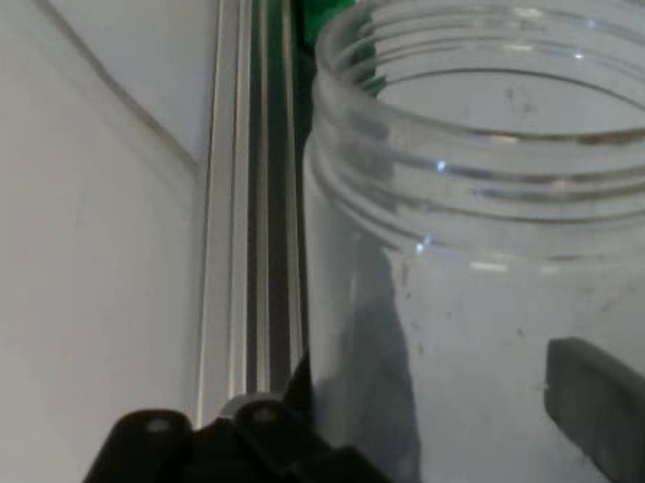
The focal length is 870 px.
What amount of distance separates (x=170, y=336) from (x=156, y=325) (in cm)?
1.3

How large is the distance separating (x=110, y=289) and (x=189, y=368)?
7.7 centimetres

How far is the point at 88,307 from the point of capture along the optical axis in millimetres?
574

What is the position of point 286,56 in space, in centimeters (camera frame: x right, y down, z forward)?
(-3.2, -16.3, 76.2)

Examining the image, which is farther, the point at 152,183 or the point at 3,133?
the point at 152,183

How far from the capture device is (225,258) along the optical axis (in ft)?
1.950

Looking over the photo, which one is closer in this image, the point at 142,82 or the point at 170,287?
the point at 170,287

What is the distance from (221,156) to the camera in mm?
670

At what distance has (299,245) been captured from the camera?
62.6cm

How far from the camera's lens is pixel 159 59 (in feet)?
2.497

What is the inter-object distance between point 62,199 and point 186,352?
5.44 inches

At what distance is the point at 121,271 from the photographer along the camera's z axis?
61.1 centimetres

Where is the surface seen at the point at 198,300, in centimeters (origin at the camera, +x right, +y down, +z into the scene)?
(-8.8, 4.2, 61.3)

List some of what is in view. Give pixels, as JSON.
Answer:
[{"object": "jar", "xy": [515, 248]}]

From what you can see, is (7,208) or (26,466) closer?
(26,466)

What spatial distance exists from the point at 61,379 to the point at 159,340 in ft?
0.279

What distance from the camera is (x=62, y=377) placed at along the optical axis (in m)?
0.534

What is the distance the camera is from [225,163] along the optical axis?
2.161 feet
